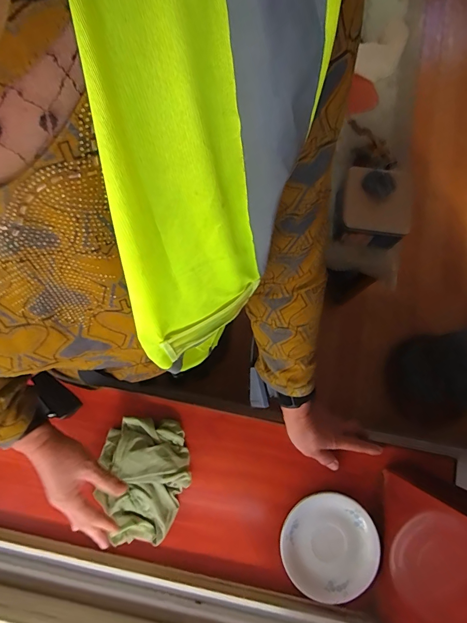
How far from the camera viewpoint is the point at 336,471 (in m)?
0.556

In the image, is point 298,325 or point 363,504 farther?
point 363,504

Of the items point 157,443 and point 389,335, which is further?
point 389,335

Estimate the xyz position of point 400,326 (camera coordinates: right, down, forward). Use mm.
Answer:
(702, 62, 1477)

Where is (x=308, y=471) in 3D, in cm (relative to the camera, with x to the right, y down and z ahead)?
(11.9, 25.3, 55.5)

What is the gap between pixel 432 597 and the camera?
0.532 m

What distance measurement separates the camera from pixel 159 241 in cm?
23.4

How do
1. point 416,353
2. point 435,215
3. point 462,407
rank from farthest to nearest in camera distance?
1. point 435,215
2. point 416,353
3. point 462,407

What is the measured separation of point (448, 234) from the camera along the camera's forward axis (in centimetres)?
157.9

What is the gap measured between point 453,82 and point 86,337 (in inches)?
80.23

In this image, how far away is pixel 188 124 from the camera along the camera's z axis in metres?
0.186

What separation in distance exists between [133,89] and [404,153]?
3.614 ft

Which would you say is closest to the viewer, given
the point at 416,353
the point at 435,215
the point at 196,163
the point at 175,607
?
the point at 196,163

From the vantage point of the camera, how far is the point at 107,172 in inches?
7.25

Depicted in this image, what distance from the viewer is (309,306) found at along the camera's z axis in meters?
0.409

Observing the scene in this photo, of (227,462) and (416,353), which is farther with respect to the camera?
(416,353)

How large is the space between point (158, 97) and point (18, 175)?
8.1cm

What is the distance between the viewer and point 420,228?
1.610 meters

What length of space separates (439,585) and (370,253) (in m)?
0.759

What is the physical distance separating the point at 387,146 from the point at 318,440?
92.7 cm

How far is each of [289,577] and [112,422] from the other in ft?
1.157

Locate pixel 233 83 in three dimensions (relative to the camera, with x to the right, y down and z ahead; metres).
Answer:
(0.000, -0.118, 0.181)

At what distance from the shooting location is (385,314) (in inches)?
60.15
